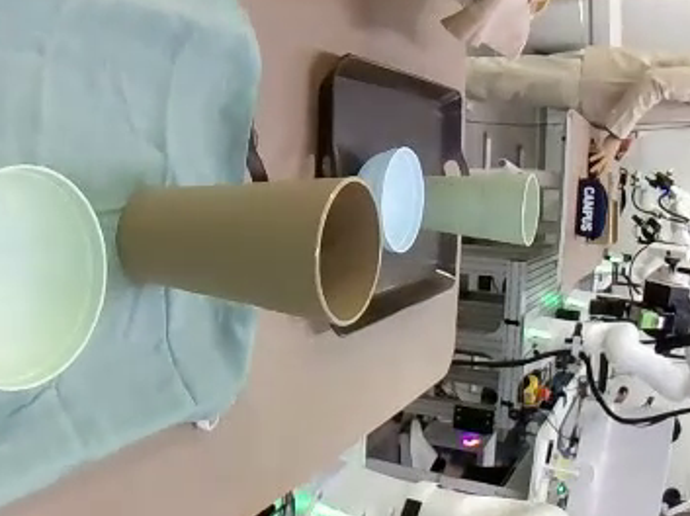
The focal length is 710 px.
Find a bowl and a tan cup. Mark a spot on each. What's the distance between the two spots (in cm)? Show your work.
Bowl: pixel (10, 262), depth ≈ 37.1 cm
Tan cup: pixel (292, 247), depth ≈ 38.1 cm
Offset across the image ≈ 15.9 cm
Depth offset = 38.1 − 37.1 = 1.0 cm
Distance = √(offset across the image² + depth offset²) = √(15.9² + 1.0²) = 15.9 cm
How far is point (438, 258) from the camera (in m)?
0.999
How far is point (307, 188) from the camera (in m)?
0.389
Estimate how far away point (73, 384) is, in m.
0.440
